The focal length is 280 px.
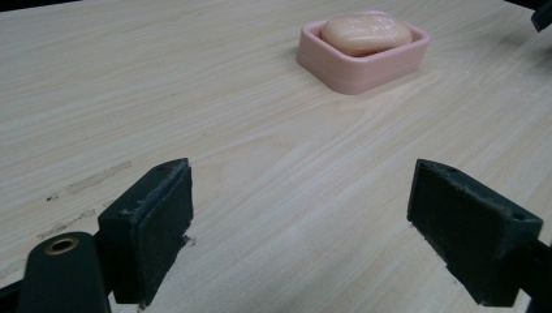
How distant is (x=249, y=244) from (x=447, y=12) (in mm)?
466

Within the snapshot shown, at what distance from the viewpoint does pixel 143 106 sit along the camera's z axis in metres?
0.236

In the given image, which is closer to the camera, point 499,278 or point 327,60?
point 499,278

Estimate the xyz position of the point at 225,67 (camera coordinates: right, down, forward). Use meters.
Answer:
(-0.051, -0.090, 0.283)

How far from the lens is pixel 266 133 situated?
22.5 centimetres

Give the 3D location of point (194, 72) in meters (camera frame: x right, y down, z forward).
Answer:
(-0.079, -0.082, 0.274)

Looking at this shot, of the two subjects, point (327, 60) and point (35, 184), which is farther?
point (327, 60)

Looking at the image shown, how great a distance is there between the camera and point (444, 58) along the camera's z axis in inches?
13.00

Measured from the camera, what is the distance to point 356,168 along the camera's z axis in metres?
0.207

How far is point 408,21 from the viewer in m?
0.393

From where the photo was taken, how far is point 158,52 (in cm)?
29.3

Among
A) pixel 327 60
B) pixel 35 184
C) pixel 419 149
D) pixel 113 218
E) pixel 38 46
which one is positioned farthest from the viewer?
pixel 38 46

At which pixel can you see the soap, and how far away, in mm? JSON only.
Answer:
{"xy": [365, 34], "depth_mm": 262}

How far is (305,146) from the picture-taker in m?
0.218

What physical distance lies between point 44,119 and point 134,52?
11.1 centimetres

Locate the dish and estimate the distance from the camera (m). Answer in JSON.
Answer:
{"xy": [365, 61], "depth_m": 0.250}

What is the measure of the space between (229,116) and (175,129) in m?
0.045

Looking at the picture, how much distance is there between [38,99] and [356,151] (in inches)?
10.29

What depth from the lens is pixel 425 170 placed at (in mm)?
85
